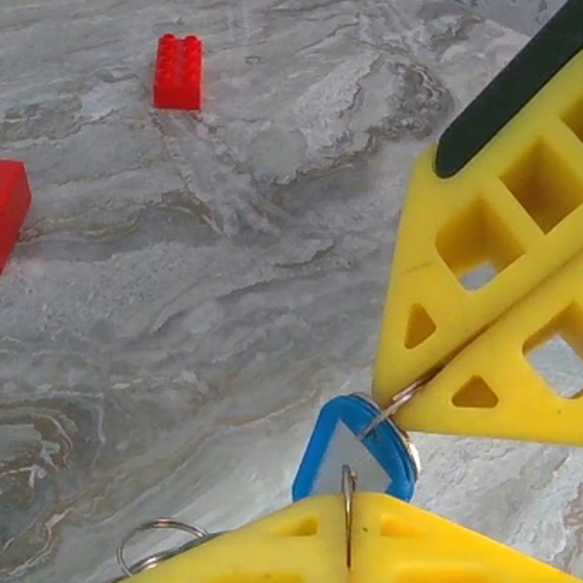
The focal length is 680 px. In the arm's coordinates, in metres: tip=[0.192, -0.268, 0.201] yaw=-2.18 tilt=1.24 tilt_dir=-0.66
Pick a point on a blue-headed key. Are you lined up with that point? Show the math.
Blue-headed key: at (353, 451)
Spot straight below the gripper: below the image
Offset right in the image ≈ 0.002 m
Offset up in the image ≈ 0.017 m
Image right, in the arm's axes = (cos(yaw), sin(yaw)) = (cos(-2.18), sin(-2.18)) = (-0.572, -0.820)
Image up, in the arm's axes = (-sin(yaw), cos(yaw)) = (0.820, -0.572)
Move = offset right × image right + offset up × image up = 0.002 × (-0.572, -0.820) + 0.017 × (0.820, -0.572) = (0.013, -0.011) m
Goal = tip + move = (0.192, -0.268) + (0.013, -0.011) = (0.205, -0.279) m
Distance to move = √(0.013² + (-0.011)²) = 0.017 m
Lined up (within 0.02 m)? 0.017 < 0.02, so yes
